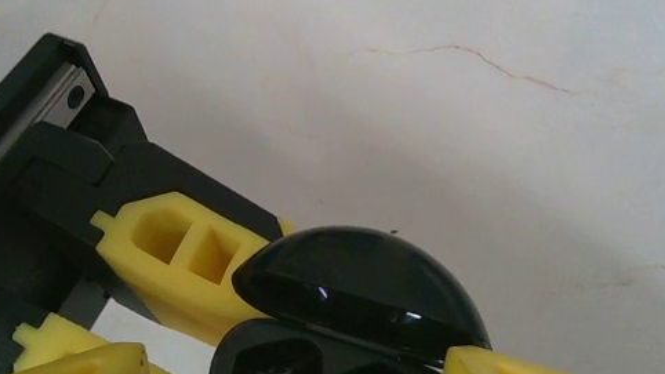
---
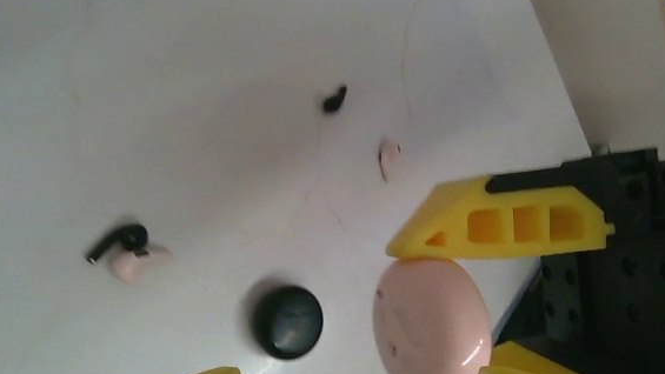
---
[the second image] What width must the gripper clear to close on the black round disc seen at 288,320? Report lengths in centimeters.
4.8 centimeters
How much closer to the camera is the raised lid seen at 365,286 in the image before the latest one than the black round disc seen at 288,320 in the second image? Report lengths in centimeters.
20.2 centimeters
